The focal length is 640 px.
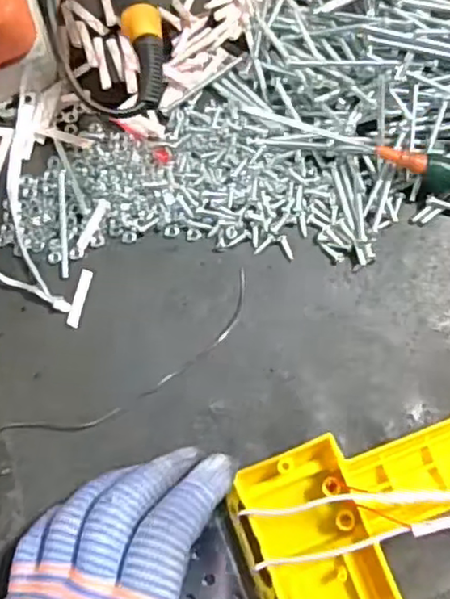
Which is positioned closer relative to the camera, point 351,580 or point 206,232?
point 351,580

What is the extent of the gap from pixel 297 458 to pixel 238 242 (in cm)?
11.0

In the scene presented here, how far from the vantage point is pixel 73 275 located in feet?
1.107

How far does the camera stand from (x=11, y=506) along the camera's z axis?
1.051 feet

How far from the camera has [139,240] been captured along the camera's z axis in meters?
0.339

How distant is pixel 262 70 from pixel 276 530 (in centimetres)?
23.1

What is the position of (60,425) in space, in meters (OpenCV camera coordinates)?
(-0.079, 0.059, 0.323)

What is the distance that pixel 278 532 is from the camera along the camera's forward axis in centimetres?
30.8

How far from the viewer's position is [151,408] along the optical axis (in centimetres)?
32.4

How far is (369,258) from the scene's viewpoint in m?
0.326

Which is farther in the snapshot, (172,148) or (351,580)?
(172,148)

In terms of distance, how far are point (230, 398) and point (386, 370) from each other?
0.079m

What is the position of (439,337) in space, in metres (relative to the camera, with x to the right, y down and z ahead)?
(0.108, 0.018, 0.321)

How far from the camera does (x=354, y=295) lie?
0.328m

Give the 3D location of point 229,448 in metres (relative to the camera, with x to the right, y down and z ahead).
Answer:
(0.003, 0.070, 0.323)

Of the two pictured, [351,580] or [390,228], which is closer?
[351,580]

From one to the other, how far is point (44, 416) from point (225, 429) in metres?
0.088

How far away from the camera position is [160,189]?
336 mm

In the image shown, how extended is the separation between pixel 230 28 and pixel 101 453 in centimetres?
23.6

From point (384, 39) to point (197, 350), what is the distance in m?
0.187

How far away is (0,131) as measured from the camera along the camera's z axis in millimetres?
352
